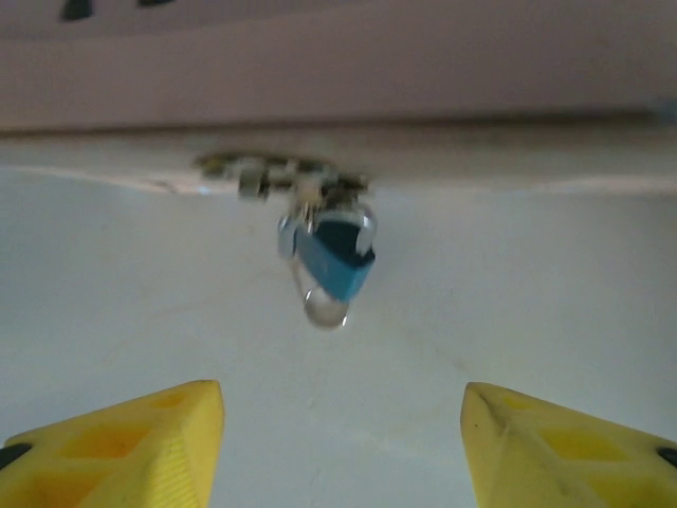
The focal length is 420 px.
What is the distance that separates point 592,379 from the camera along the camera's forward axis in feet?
0.37

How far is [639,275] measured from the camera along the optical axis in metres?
0.11

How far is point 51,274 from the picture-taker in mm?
186

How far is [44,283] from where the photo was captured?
7.41 inches

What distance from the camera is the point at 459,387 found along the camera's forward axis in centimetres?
12.6

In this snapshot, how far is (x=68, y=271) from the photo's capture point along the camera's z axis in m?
0.18

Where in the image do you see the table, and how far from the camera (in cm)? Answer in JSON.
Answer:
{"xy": [508, 318], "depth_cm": 12.0}

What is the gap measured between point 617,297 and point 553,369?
26mm

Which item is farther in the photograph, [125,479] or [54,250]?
[54,250]

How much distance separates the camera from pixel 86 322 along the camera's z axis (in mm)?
180

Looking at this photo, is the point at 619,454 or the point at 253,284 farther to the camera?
the point at 253,284

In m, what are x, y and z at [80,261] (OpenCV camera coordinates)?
(-0.111, 0.003, 0.180)

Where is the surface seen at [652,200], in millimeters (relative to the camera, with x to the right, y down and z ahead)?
(82, -14, 107)

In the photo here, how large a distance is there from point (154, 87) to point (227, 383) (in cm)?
12.2

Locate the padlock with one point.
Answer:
[328,246]

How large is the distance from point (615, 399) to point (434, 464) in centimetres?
5.5

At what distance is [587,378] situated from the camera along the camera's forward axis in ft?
0.37

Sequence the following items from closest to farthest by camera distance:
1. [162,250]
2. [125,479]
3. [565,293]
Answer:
1. [125,479]
2. [565,293]
3. [162,250]

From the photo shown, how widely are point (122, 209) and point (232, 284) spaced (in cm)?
6.0
